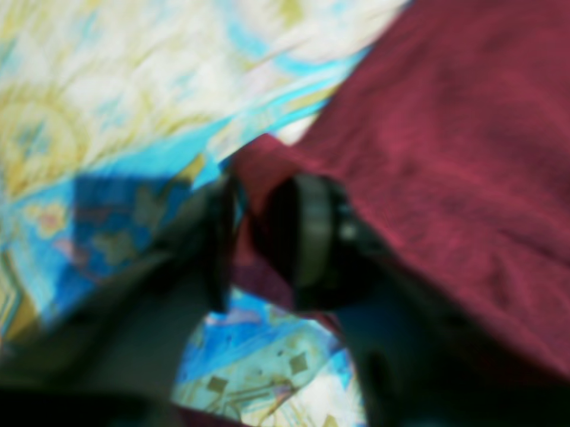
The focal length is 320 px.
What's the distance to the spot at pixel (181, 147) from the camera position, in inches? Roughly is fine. I'd estimate 5 in.
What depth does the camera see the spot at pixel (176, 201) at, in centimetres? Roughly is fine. Estimated at 12 cm.
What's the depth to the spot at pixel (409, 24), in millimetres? That's 132 mm.
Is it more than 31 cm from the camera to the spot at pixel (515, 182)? No.
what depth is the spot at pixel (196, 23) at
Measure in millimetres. I'd say 120 mm.
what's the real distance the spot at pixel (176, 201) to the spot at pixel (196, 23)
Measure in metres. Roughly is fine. Somewhere around 0.07 m.
